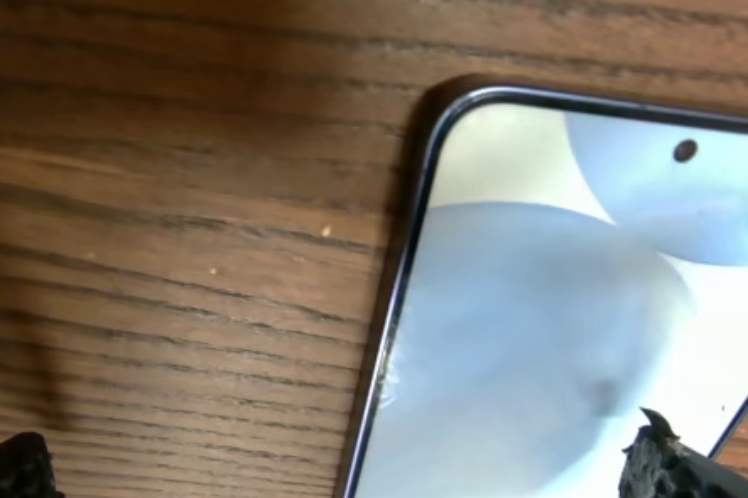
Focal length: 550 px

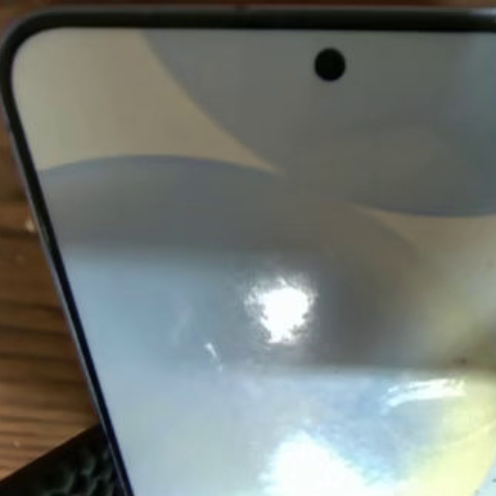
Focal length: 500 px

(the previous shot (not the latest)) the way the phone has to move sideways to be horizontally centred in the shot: left.
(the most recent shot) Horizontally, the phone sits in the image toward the right.
